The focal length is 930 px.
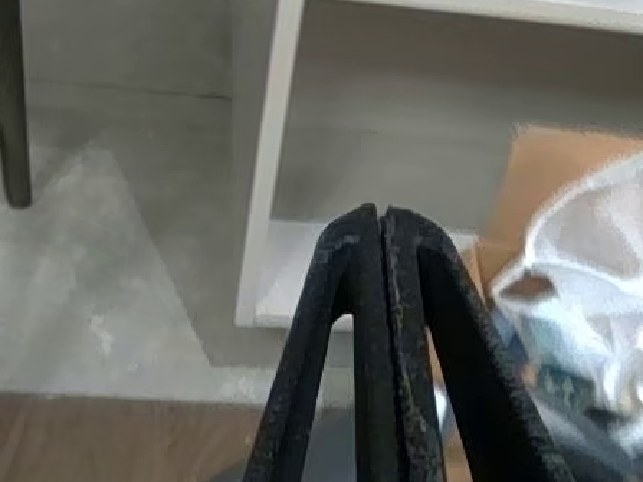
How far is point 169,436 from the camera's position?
0.92 m

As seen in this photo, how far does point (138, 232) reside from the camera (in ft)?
3.80

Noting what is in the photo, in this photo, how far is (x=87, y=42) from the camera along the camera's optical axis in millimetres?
1489

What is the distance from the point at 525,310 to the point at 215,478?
1.107 feet

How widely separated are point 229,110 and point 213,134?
0.07m

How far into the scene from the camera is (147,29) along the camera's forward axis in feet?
5.09

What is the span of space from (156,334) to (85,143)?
37.7cm

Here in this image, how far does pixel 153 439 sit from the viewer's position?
36.10 inches

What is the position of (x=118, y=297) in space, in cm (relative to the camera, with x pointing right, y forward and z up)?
(-23.4, 106.6, -6.5)

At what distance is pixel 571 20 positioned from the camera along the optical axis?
724 mm

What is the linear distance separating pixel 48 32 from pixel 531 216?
95.5 centimetres

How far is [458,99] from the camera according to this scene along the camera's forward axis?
1189mm

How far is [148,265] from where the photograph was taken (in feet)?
3.65

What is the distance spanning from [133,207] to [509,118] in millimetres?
494

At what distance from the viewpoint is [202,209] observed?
121.3 centimetres

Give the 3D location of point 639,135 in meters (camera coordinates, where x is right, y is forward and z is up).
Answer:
(0.410, 1.217, 0.135)

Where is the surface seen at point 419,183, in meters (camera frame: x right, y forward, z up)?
(0.116, 1.129, 0.069)

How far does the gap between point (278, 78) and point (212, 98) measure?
0.70 metres
